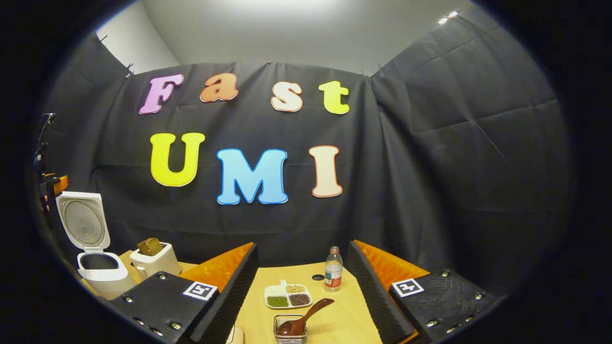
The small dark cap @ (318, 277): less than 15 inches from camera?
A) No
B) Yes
A
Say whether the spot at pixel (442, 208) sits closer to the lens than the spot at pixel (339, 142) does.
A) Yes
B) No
A
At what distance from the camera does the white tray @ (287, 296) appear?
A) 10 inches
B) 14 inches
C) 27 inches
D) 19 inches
D
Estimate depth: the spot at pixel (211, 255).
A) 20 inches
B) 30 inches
B
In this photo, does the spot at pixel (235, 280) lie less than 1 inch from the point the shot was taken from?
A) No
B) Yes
A
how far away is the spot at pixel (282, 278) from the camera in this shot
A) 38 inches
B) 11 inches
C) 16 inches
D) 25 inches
D
